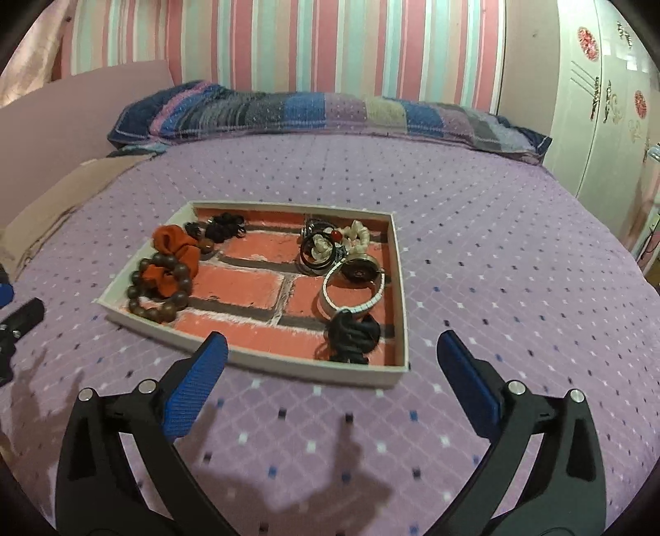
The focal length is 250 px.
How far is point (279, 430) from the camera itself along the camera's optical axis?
0.166 m

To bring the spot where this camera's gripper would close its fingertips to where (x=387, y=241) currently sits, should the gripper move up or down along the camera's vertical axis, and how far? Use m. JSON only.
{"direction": "up", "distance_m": 0.066}

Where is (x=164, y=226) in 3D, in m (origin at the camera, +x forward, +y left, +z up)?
(0.275, 0.212, 0.046)

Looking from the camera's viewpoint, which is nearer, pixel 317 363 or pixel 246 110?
pixel 317 363

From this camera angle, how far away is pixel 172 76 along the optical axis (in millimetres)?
1186

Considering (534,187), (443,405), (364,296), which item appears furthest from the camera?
(534,187)

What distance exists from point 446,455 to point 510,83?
1912 mm

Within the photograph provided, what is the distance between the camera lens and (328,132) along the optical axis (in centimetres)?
89.5

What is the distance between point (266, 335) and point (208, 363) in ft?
0.493

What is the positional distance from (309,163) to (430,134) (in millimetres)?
621

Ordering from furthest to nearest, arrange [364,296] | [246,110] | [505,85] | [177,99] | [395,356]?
[505,85] → [177,99] → [246,110] → [364,296] → [395,356]

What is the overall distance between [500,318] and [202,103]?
4.699 ft

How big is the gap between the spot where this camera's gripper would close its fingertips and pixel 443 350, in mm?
57

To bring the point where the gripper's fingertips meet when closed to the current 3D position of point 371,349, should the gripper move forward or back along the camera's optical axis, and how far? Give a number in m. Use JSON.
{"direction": "forward", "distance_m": 0.075}

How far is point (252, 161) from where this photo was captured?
0.643m

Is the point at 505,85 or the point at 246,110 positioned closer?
the point at 246,110

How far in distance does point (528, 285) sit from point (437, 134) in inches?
33.10

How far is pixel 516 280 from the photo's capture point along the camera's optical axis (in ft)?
0.999

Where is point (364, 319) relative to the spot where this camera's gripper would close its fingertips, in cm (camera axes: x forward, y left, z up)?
(9.9, -3.0, -1.6)

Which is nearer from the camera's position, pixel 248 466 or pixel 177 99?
pixel 248 466

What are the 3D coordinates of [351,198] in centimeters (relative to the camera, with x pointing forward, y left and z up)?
(45.9, -4.0, 11.8)

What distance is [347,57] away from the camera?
1.180m

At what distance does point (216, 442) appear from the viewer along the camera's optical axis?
0.150 meters

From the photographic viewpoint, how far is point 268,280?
0.295m

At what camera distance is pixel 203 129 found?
35.16 inches

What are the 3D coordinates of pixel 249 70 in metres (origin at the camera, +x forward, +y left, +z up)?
(1.237, 0.516, 1.237)

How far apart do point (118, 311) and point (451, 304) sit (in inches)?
14.82
